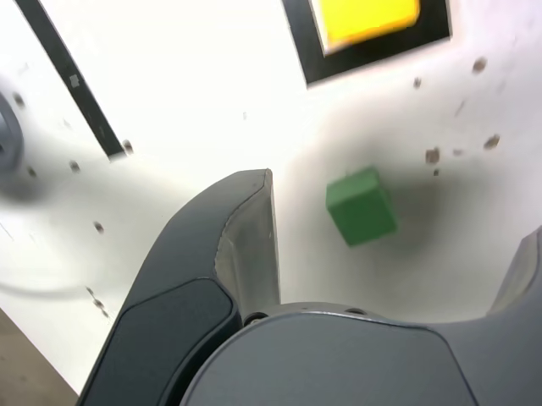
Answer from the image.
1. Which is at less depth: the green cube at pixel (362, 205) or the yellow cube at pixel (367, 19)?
The yellow cube
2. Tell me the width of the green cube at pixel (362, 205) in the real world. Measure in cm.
4.1 centimetres
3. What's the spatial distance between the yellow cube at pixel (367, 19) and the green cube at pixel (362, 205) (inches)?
4.7 inches
